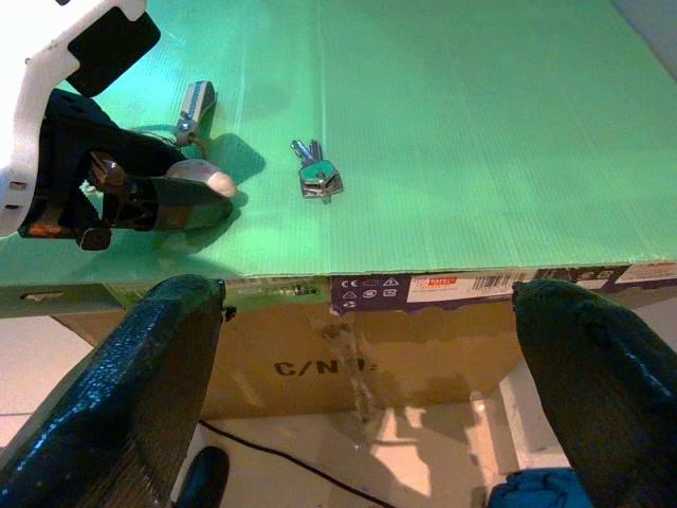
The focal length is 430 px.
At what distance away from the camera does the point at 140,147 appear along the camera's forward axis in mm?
220

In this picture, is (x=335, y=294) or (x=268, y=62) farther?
(x=268, y=62)

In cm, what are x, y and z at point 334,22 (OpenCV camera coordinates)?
(-0.2, -18.5, 35.0)

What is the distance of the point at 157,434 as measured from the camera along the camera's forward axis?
66mm

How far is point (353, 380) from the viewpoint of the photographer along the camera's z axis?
58.3cm

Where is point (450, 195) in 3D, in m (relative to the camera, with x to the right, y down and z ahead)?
(0.066, -0.032, 0.252)

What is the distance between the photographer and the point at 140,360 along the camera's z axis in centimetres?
6.3

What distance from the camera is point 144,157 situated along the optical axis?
0.225 metres

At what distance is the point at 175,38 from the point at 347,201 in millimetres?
221

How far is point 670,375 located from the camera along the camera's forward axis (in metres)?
0.061

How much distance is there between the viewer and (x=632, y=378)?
0.063 meters

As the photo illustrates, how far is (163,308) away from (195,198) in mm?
157

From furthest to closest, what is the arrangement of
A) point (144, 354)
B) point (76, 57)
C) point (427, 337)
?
point (427, 337)
point (76, 57)
point (144, 354)

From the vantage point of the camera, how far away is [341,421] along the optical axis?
73.0 centimetres

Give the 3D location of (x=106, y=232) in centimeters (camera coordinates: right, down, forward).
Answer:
(-9.8, -0.7, 18.3)

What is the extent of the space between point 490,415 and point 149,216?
689 mm

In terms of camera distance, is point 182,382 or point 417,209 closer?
point 182,382

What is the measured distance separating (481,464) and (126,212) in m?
0.710

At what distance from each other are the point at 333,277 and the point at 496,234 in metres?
0.094

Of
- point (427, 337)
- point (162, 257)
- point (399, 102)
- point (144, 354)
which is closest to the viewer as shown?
point (144, 354)

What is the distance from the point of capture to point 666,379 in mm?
61

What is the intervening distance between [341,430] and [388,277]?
57.1 cm
